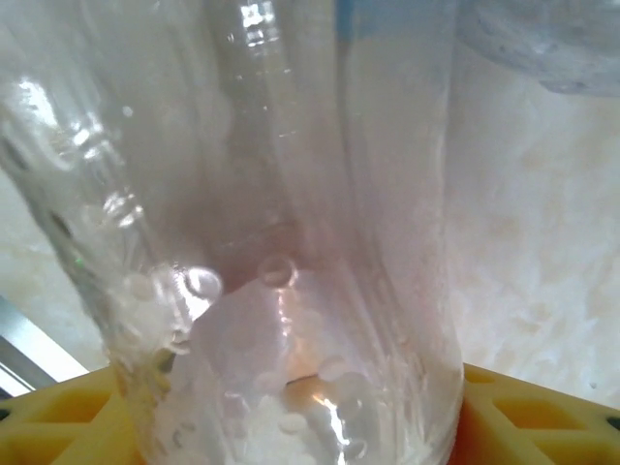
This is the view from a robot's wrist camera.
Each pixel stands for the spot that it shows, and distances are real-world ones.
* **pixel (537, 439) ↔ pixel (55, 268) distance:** 5 in.
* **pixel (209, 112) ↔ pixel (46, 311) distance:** 3 in.
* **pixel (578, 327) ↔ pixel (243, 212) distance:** 6 in.
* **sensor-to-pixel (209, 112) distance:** 4 in.
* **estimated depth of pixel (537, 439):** 2 in.
